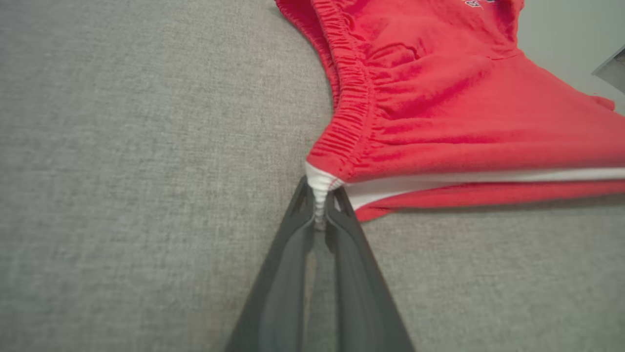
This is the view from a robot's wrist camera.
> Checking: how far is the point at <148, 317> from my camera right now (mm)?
About 69 millimetres from the camera.
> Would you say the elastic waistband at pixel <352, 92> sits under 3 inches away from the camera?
no
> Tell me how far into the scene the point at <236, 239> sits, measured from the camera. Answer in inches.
It's roughly 3.4 inches from the lens.
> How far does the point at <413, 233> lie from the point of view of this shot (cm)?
Approximately 10.4 centimetres.
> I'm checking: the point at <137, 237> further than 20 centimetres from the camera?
no
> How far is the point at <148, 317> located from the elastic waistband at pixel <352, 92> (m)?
Roughly 0.126 metres.
